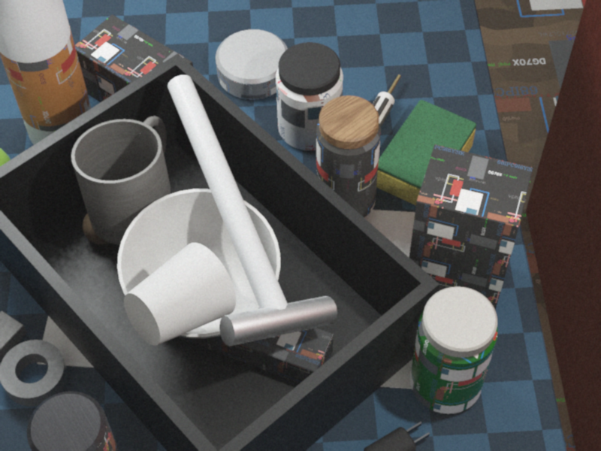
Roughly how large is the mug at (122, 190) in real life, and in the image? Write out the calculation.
Real size ≈ 11.0 cm
Edge pixels: (116, 119), (126, 229)
Size in pixels = sqrt((126 - 116)^2 + (229 - 119)^2) = 110 px
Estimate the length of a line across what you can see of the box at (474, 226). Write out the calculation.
Real size ≈ 9.1 cm
Edge pixels: (415, 210), (514, 238)
Size in pixels = sqrt((514 - 415)^2 + (238 - 210)^2) = 103 px
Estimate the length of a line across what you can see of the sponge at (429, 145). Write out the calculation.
Real size ≈ 11.4 cm
Edge pixels: (395, 195), (452, 113)
Size in pixels = sqrt((452 - 395)^2 + (195 - 113)^2) = 100 px
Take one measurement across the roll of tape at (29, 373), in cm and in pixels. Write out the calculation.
Real size ≈ 6.1 cm
Edge pixels: (5, 388), (62, 355)
Size in pixels = sqrt((62 - 5)^2 + (388 - 355)^2) = 66 px
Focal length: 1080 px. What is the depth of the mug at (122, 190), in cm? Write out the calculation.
Distance from the camera = focal length * real size / size in pixels = 1080 * 11.0 / 110 = 108.0 cm
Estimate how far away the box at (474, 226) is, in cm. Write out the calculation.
Distance from the camera = focal length * real size / size in pixels = 1080 * 9.1 / 103 = 95.4 cm
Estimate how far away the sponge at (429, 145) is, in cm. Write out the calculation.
Distance from the camera = focal length * real size / size in pixels = 1080 * 11.4 / 100 = 123.1 cm
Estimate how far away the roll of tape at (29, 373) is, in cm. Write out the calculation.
Distance from the camera = focal length * real size / size in pixels = 1080 * 6.1 / 66 = 99.8 cm
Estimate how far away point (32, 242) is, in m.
1.138
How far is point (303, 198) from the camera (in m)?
1.064
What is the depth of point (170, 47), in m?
1.297
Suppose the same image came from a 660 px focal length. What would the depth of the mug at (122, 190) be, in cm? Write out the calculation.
Distance from the camera = focal length * real size / size in pixels = 660 * 11.0 / 110 = 66.0 cm
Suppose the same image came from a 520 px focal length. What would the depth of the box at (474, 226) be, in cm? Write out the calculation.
Distance from the camera = focal length * real size / size in pixels = 520 * 9.1 / 103 = 45.9 cm
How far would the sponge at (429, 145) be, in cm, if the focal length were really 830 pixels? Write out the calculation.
Distance from the camera = focal length * real size / size in pixels = 830 * 11.4 / 100 = 94.6 cm
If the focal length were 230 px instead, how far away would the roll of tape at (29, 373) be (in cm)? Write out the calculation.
Distance from the camera = focal length * real size / size in pixels = 230 * 6.1 / 66 = 21.3 cm
